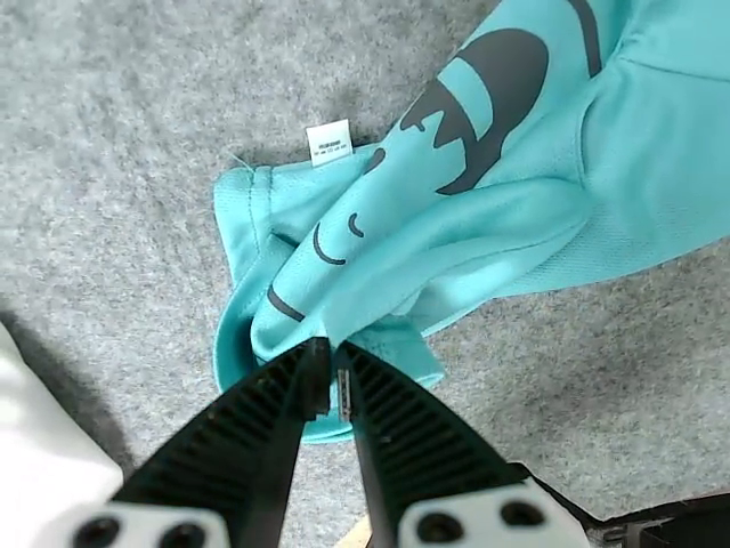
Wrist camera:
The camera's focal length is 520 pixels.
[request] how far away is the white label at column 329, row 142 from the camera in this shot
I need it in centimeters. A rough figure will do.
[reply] Maybe 18 centimeters.
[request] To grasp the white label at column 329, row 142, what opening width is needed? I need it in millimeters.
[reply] 15 millimeters
